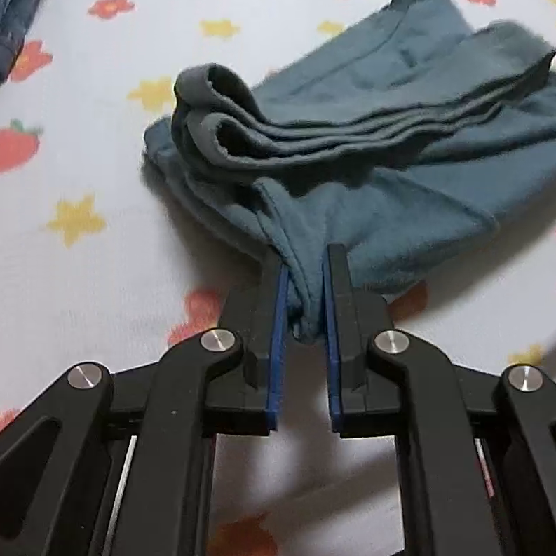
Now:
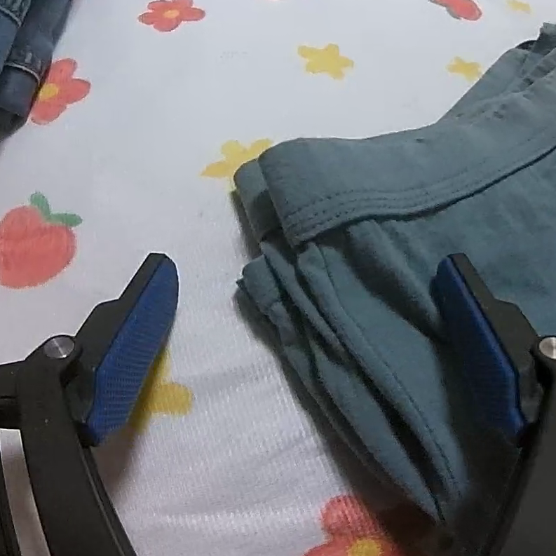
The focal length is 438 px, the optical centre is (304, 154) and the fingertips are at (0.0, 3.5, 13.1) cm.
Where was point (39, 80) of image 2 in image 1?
[16, 53]
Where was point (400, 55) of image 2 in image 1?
[279, 23]
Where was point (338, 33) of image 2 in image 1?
[233, 12]
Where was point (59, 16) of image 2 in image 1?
[29, 11]
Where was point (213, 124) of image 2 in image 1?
[136, 72]
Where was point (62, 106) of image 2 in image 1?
[32, 70]
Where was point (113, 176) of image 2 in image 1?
[67, 105]
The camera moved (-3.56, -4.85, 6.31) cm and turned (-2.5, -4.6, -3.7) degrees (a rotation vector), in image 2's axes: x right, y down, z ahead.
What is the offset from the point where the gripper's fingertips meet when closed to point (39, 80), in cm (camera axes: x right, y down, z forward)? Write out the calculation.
Same point in image 1: (16, 53)
Lens distortion: too large to triangulate
Depth ≈ 16.0 cm
Right of the camera ≈ -11.3 cm
Down from the camera ≈ -3.2 cm
Offset = (right, down, depth) - fingertips = (-11.3, -3.2, 16.0) - (0.0, 3.5, 13.1) = (-11.3, -6.7, 2.9) cm
Between the fingers? no
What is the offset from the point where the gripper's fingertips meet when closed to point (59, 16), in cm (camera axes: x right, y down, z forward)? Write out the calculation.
Same point in image 1: (29, 11)
Lens distortion: too large to triangulate
Depth ≈ 18.1 cm
Right of the camera ≈ -12.0 cm
Down from the camera ≈ -6.7 cm
Offset = (right, down, depth) - fingertips = (-12.0, -6.7, 18.1) - (0.0, 3.5, 13.1) = (-12.0, -10.2, 5.0) cm
Between the fingers? no
